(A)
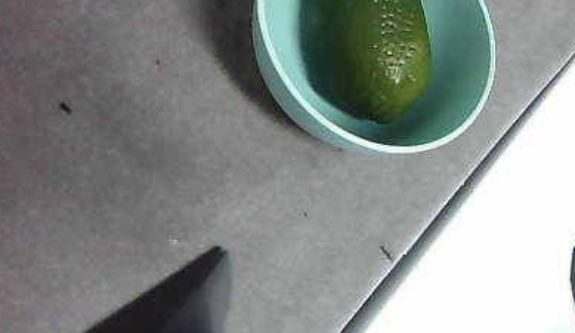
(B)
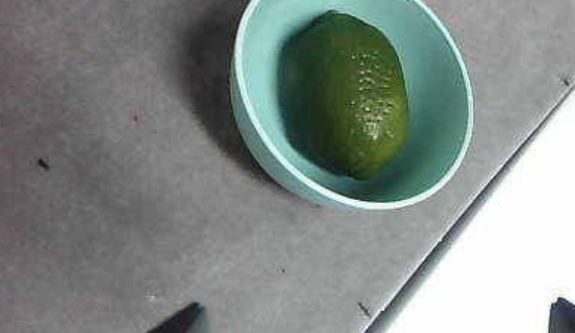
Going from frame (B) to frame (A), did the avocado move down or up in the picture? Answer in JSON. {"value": "up"}
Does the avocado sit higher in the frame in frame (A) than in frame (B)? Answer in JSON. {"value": "yes"}
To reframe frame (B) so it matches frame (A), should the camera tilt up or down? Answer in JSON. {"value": "down"}
